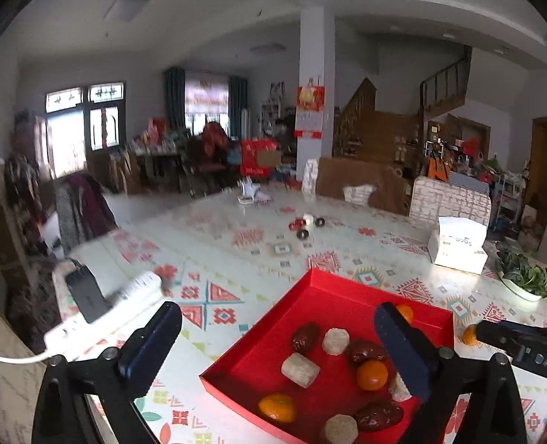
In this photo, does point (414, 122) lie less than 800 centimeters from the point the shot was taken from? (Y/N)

Y

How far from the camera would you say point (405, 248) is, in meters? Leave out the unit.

0.472

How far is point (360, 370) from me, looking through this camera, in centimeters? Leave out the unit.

18.1

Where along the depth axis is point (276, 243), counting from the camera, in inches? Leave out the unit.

19.3

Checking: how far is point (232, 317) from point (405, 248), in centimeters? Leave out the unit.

41.7

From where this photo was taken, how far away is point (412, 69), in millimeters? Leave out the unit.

3282

